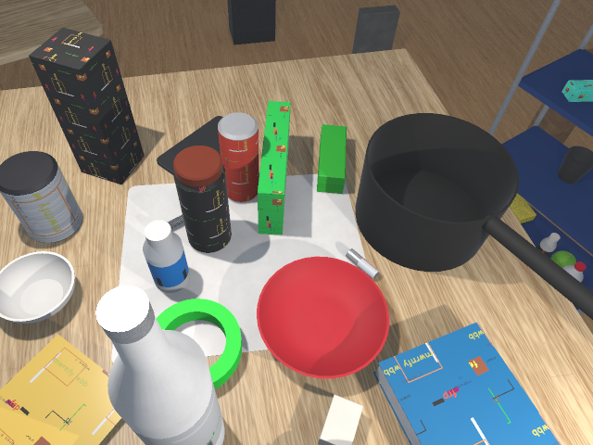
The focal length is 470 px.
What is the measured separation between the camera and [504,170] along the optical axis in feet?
2.137

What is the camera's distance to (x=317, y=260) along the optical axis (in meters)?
0.626

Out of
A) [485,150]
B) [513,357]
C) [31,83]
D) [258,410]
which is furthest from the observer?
[31,83]

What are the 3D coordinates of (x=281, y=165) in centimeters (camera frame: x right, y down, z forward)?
(-2.1, -7.7, 63.9)

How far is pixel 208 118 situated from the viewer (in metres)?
0.824

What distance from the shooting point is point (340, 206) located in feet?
2.363

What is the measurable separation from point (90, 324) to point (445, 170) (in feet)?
1.831

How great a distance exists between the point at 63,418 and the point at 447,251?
1.611 feet

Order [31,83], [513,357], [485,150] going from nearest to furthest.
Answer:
[513,357] → [485,150] → [31,83]

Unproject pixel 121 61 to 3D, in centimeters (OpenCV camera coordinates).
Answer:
(-85.5, -78.7, 232.4)

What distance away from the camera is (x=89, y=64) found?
1.880 ft

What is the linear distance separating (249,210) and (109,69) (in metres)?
0.266

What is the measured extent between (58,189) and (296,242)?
0.318 meters

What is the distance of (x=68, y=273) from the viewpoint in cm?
60.8

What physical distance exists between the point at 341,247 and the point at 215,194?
0.678 feet

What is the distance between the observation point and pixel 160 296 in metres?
0.615

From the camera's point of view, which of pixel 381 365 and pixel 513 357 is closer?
pixel 381 365

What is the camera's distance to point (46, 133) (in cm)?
78.1

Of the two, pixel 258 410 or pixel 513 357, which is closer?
pixel 258 410

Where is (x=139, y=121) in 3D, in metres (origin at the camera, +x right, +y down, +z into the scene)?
(-0.268, -0.171, 0.810)

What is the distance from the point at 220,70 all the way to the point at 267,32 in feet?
5.527

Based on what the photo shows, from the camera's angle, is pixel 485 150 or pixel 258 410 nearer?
pixel 258 410

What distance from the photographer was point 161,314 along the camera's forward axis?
22.57 inches
